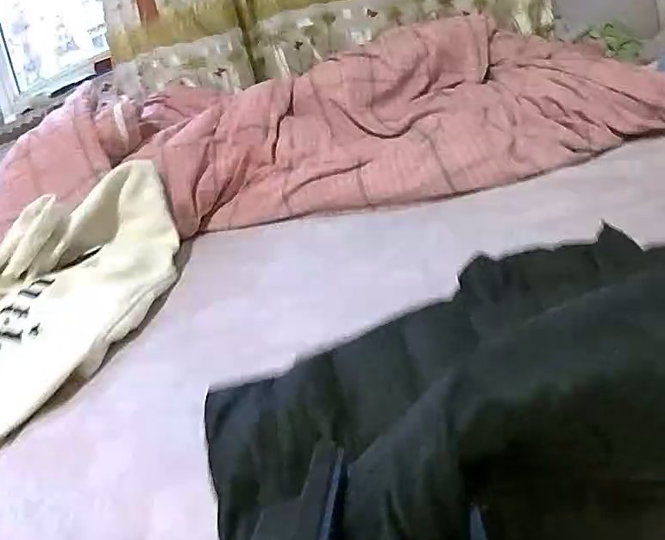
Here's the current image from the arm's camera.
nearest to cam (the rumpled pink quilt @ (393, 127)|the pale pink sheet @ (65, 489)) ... the pale pink sheet
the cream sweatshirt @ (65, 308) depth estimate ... 23 inches
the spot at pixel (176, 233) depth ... 29 inches
